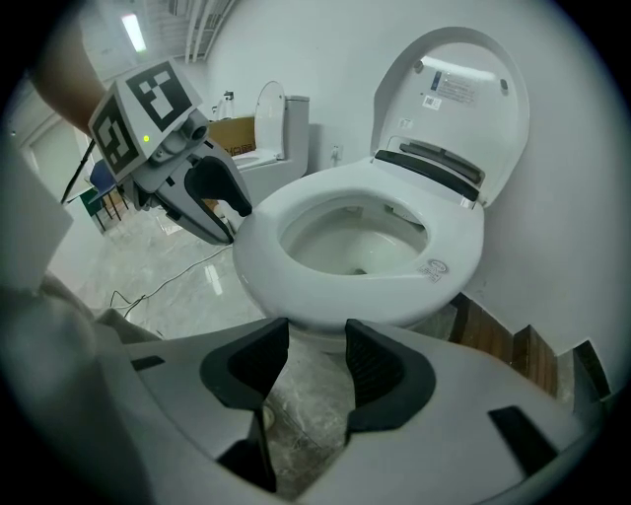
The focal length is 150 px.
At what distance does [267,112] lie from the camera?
63.1 cm

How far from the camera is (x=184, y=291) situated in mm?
573

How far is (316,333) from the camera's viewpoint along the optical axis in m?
0.108

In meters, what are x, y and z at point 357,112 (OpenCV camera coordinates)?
(0.183, -0.613, 0.527)

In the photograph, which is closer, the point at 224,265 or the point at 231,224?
the point at 224,265

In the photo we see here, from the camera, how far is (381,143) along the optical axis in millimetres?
416

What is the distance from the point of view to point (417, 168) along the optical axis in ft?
1.010

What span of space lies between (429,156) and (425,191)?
193 mm

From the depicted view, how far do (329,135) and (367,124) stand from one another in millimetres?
238

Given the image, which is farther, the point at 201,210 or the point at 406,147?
the point at 406,147

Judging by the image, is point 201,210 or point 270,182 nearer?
point 201,210

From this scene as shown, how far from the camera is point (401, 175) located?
32.8cm

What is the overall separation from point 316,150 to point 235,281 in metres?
0.857

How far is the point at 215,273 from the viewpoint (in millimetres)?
654

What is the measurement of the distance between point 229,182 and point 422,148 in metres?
0.531

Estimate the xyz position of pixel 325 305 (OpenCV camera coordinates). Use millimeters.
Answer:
(7, 47, 117)

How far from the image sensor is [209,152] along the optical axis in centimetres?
13.5
